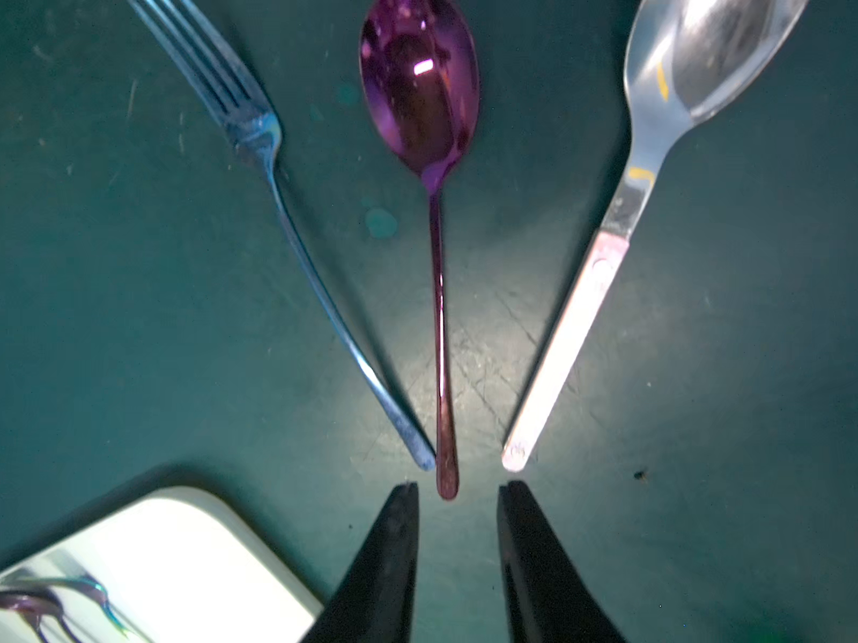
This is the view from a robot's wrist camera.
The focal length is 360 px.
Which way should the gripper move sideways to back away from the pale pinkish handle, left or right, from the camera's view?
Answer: left
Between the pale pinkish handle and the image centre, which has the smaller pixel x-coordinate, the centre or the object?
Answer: the centre
